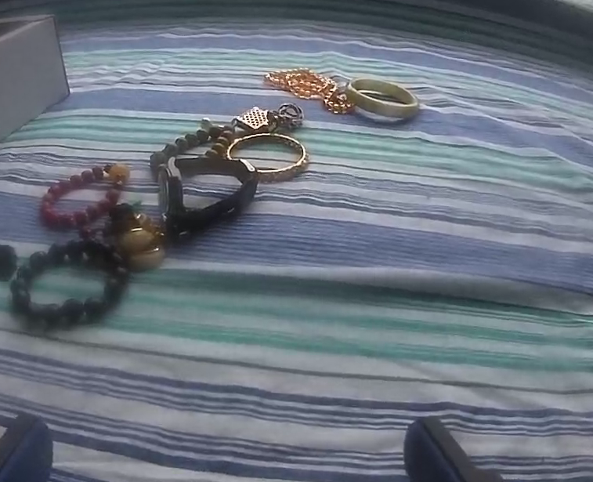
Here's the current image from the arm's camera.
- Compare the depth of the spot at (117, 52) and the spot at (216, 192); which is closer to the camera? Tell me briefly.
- That's the spot at (216, 192).
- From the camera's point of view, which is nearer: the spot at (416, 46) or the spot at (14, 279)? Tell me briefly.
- The spot at (14, 279) is the nearer one.
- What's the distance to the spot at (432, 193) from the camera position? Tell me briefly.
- I'd say 14.5 inches.
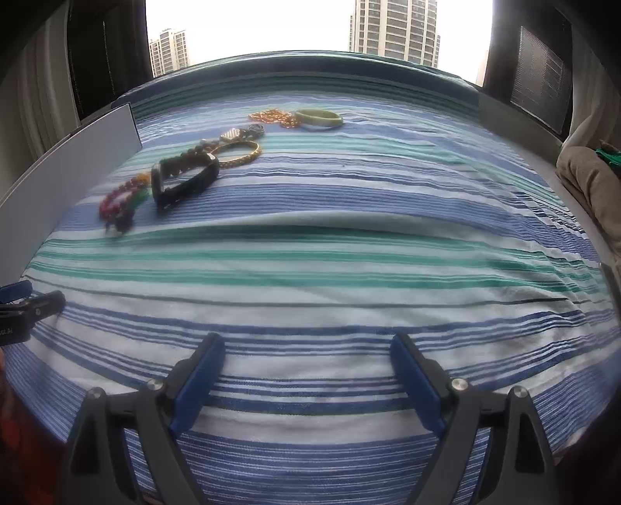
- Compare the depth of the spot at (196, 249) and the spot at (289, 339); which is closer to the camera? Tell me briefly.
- That's the spot at (289, 339).
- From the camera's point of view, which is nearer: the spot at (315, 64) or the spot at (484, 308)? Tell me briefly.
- The spot at (484, 308) is the nearer one.
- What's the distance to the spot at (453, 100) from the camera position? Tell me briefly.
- I'd say 19.3 inches.
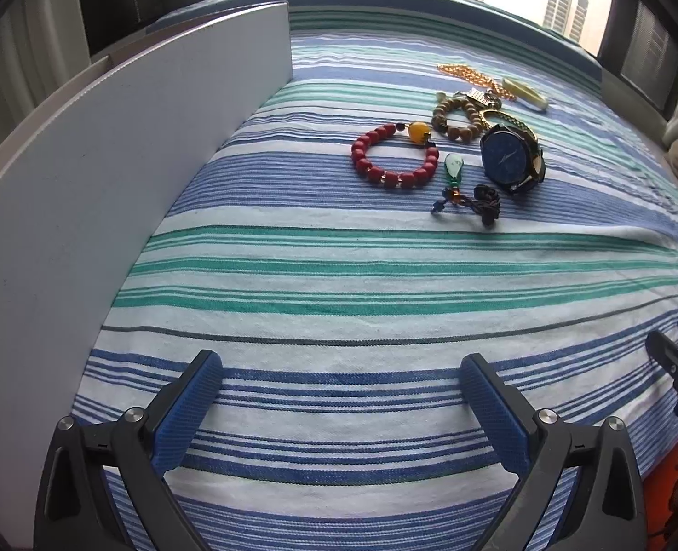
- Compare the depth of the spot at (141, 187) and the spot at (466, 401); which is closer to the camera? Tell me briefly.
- That's the spot at (466, 401).
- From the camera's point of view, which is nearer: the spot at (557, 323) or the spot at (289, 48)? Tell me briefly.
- The spot at (557, 323) is the nearer one.
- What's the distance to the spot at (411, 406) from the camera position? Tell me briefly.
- I'd say 4.0 inches.
